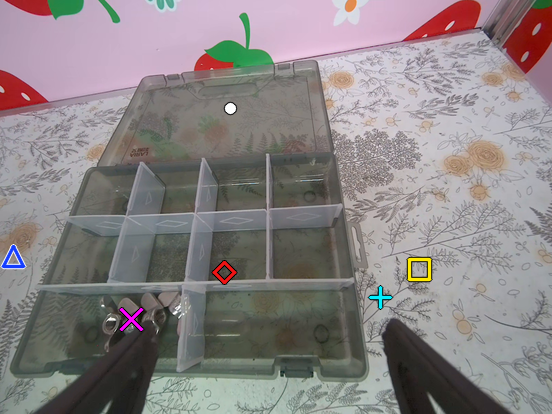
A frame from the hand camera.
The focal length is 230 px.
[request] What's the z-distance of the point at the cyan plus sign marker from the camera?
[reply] Somewhere near 242 millimeters.
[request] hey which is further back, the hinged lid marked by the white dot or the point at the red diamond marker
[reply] That's the hinged lid marked by the white dot.
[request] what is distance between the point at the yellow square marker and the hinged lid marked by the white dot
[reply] Best guess: 328 millimeters.
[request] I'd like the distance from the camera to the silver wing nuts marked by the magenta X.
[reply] The depth is 232 millimeters.
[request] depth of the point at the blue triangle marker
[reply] Roughly 292 millimeters from the viewpoint.
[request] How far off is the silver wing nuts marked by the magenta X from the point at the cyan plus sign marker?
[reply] Just about 252 millimeters.
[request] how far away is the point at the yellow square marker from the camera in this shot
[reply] Roughly 250 millimeters.
